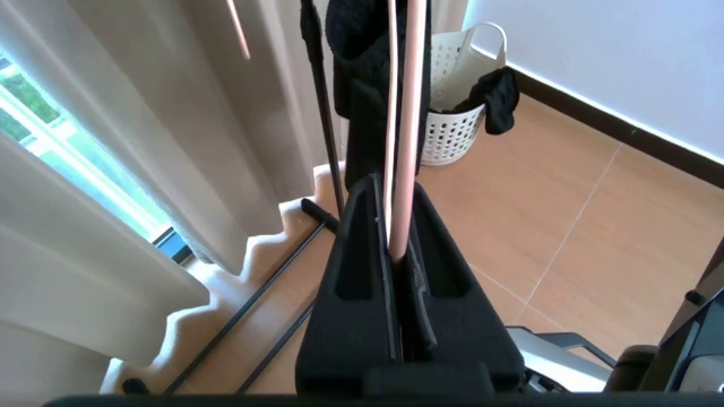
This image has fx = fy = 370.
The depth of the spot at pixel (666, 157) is 137.3 cm.
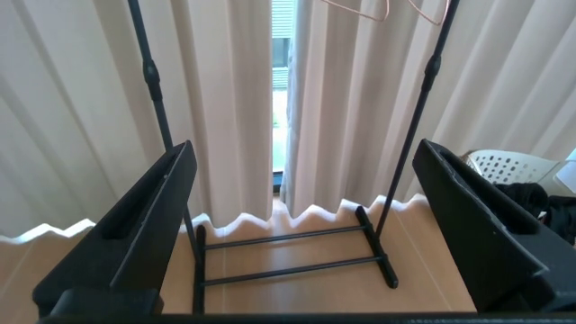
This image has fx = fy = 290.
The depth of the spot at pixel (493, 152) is 132.9 cm.
